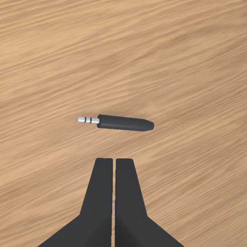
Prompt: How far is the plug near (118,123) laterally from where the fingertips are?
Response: 2mm right

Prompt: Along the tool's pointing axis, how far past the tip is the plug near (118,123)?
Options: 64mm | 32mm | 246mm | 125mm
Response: 64mm

